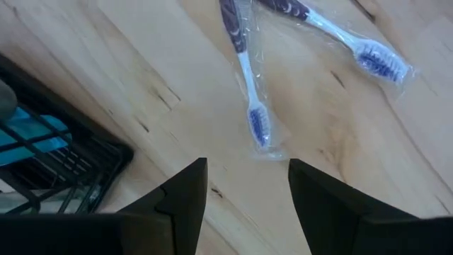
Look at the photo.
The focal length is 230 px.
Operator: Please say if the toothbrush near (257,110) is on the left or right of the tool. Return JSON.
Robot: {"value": "right"}
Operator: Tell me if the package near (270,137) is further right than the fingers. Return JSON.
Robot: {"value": true}
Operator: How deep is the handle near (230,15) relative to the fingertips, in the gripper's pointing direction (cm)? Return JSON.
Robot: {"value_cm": 7.0}
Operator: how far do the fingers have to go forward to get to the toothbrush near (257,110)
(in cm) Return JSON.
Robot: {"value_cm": 5.7}
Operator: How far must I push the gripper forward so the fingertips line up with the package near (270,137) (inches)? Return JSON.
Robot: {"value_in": 2.1}
